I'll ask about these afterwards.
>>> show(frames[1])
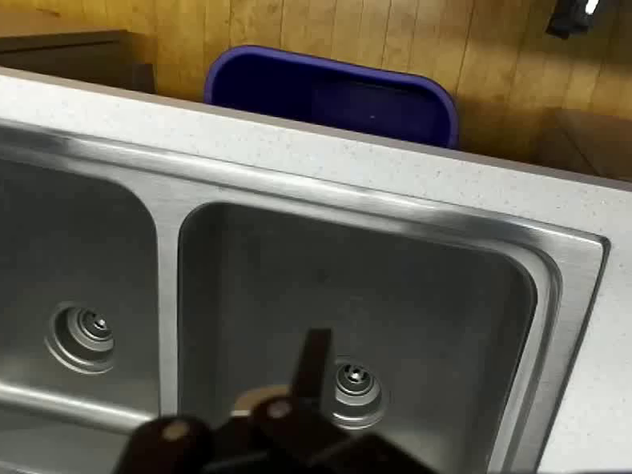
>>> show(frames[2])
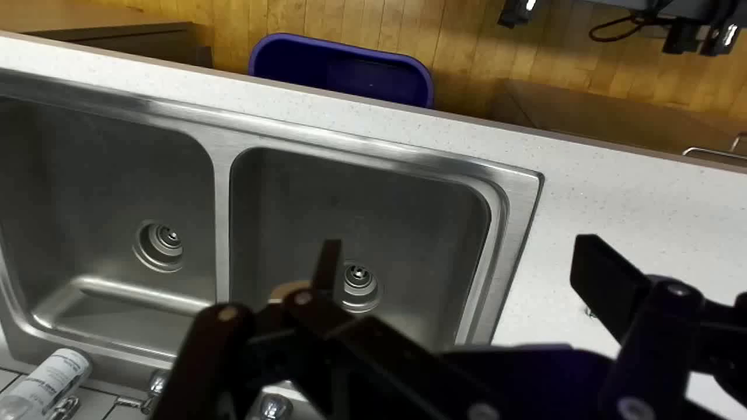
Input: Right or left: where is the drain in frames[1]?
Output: Left
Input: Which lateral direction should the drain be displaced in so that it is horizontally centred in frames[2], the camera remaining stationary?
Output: Right
